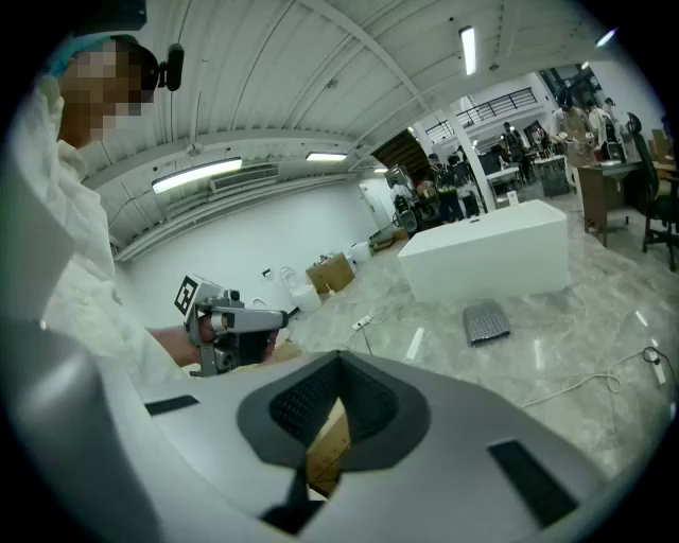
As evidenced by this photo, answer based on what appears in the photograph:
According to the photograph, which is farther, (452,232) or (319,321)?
(319,321)

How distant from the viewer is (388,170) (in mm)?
3828

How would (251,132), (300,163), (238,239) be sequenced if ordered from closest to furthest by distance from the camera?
(251,132) → (238,239) → (300,163)

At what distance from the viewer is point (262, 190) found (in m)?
2.72

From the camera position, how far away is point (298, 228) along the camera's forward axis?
11.744ft

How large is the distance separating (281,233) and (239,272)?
47.19 inches

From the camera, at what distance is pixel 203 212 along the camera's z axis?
212.1cm

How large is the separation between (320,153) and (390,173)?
85.57 inches

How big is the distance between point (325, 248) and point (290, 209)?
50.05 inches

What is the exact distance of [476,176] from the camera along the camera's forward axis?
2.52 meters

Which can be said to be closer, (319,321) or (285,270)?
(319,321)

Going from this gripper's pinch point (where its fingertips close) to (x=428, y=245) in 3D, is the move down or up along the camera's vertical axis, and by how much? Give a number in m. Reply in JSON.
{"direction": "up", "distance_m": 0.295}

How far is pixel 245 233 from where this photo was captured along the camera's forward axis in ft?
9.22

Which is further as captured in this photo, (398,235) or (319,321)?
(398,235)

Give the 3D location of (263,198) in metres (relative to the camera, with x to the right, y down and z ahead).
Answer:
(-1.646, -1.543, 3.034)

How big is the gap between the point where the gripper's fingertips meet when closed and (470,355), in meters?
1.21

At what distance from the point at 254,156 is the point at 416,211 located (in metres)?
3.56

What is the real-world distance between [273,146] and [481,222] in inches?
122.55

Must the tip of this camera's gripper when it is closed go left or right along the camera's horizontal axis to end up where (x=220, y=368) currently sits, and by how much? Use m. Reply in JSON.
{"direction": "left", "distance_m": 0.152}

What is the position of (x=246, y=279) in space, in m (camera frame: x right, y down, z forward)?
(-1.763, 0.147, 2.732)

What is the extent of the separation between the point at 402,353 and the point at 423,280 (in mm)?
712

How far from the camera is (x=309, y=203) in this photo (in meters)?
3.87

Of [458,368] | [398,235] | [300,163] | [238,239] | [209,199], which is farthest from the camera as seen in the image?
[398,235]

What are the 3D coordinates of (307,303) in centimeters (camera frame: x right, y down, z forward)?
(-62.4, 58.9, 285.1)

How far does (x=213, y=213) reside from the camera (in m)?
2.38

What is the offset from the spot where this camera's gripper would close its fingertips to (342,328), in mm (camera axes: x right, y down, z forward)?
(16, 648, 1809)

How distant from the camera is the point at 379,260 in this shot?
3.80 meters
